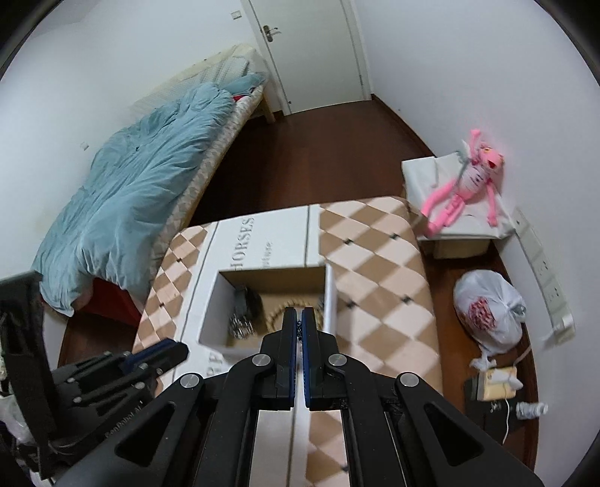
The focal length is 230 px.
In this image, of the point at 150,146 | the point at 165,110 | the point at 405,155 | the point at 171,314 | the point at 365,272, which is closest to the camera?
the point at 365,272

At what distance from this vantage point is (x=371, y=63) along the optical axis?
4.839 feet

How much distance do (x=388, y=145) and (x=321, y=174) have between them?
1.743 feet

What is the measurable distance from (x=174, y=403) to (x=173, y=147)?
0.917 meters

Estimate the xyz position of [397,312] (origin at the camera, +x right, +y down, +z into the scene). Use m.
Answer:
(0.141, 0.082, 0.302)

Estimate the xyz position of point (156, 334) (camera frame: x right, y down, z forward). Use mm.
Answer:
(-288, 162, 385)

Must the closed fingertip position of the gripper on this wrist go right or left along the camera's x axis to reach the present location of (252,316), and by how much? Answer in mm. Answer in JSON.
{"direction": "left", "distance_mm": 66}

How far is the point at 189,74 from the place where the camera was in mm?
1545

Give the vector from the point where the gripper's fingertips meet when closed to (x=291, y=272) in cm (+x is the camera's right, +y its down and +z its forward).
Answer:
(-1.0, -1.2, 19.3)

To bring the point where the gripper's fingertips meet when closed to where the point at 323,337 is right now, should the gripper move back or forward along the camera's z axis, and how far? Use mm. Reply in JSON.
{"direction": "back", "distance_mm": 32}

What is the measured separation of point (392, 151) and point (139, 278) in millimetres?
1462

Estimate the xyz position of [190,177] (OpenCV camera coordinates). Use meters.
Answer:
(-0.385, -0.276, 0.732)

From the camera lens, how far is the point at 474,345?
547mm

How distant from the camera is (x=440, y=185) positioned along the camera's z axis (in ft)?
2.485

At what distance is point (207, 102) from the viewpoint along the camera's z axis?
1.137m

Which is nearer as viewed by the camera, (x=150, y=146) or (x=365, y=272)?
(x=365, y=272)

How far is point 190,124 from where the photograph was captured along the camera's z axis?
2.789ft

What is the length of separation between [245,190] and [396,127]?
4.062 ft

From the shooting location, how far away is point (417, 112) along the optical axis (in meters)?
1.061

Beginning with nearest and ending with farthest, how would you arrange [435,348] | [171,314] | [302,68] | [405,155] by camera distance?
[435,348] → [171,314] → [405,155] → [302,68]

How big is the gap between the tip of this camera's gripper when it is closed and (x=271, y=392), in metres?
0.062

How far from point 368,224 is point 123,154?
1947 mm

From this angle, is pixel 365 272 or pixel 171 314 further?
pixel 171 314

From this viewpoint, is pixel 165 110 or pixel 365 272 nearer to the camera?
pixel 365 272

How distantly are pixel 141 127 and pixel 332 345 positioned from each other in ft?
7.355

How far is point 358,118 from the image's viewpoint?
167.3 cm

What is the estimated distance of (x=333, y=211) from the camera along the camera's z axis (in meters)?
0.453
